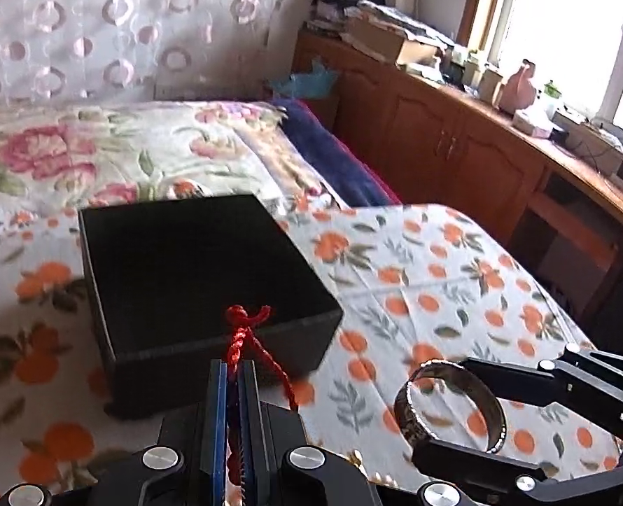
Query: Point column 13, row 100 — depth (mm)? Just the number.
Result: 1544
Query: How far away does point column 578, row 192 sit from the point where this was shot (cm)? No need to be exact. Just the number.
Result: 125
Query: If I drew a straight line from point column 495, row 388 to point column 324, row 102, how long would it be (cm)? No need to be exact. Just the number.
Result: 190
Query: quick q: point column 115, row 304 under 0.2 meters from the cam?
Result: no
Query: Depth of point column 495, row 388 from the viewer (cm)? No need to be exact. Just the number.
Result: 20
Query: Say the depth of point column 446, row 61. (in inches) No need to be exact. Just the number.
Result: 69
